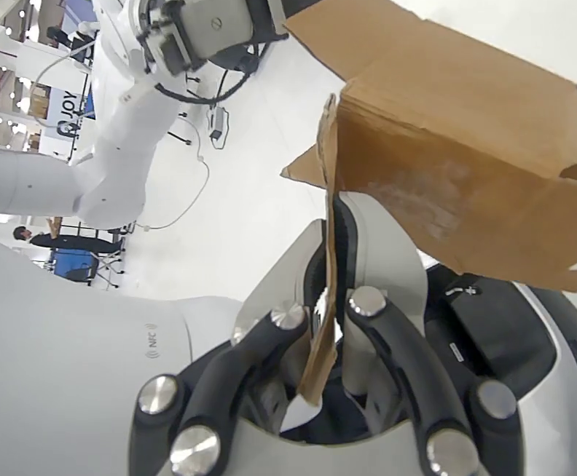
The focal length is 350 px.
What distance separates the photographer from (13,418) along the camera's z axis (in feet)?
0.85

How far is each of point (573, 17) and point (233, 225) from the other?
2.18m

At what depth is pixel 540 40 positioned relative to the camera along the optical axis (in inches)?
11.65

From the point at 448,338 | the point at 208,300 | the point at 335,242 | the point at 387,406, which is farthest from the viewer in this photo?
the point at 448,338

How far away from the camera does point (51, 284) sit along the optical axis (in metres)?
0.35

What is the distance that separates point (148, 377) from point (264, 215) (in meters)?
1.69

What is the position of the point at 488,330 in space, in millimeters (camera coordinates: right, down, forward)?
(409, 186, 682)

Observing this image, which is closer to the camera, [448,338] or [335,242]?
[335,242]

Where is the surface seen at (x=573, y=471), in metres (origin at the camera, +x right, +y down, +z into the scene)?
(0.434, 0.357, 0.494)

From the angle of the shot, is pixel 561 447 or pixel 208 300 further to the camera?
pixel 561 447

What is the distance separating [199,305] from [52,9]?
655.7 centimetres

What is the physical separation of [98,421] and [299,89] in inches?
72.65

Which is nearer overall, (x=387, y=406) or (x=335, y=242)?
(x=387, y=406)

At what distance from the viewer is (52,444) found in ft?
0.91

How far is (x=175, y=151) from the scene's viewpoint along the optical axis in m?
3.86

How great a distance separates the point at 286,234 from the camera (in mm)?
1773

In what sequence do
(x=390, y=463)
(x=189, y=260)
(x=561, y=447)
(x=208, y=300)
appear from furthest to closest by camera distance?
(x=189, y=260), (x=561, y=447), (x=208, y=300), (x=390, y=463)

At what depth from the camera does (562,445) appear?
498mm

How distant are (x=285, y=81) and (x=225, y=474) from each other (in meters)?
2.17

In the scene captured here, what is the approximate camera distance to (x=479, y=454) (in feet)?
0.20

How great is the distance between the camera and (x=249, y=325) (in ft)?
0.29

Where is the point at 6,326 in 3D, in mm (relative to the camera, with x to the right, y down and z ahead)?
(-216, 68, 283)

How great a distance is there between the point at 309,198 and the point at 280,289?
1.55 meters
